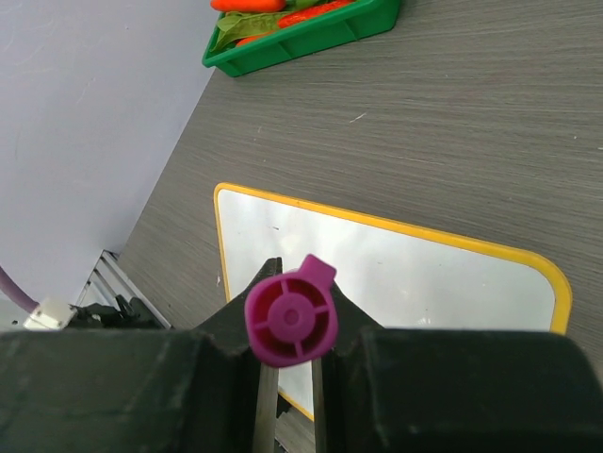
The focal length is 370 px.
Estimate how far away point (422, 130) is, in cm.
40.3
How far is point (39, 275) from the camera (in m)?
0.707
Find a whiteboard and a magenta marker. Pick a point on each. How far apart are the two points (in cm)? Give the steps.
Whiteboard: pixel (411, 280), depth ≈ 20.3 cm
Magenta marker: pixel (289, 309), depth ≈ 6.7 cm
Difference in the image plane ≈ 6.4 cm
Depth difference = 20.3 − 6.7 = 13.6 cm
Distance = √(difference in the image plane² + depth difference²) = √(6.4² + 13.6²) = 15.0 cm
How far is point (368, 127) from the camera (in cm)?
45.2
